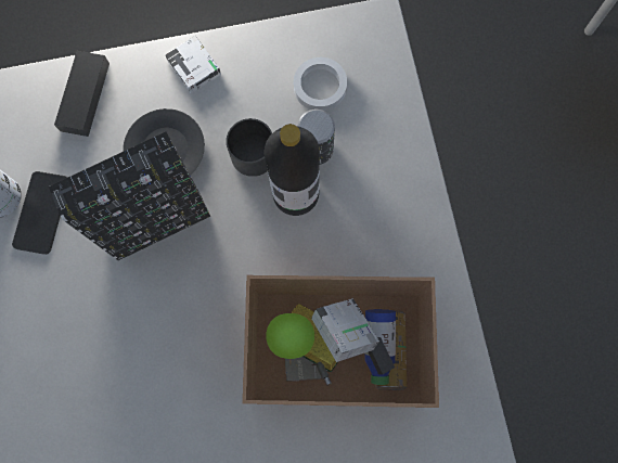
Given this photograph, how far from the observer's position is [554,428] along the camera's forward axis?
1.934 metres

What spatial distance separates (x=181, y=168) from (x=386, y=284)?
386 millimetres

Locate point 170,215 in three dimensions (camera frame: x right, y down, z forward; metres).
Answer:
(-0.240, -0.028, 1.241)

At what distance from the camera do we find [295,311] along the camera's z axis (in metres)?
1.259

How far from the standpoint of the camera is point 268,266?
4.364ft

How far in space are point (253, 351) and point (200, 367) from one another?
0.124m

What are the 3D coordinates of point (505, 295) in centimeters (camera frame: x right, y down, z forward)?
(54.5, 17.7, 201.8)

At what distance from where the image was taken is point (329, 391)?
1.273m

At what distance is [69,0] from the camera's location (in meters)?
2.253

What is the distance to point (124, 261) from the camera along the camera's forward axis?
1.335 meters

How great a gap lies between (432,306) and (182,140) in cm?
58.2

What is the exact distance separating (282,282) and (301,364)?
168 mm

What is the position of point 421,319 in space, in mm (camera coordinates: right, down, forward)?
(195, 153, 1261)

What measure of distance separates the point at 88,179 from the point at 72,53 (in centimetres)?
132.0

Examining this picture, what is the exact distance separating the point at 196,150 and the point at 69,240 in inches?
11.58

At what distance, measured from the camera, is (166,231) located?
1.310 meters

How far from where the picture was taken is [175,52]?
1.404 meters

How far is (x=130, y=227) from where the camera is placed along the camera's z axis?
3.938 ft
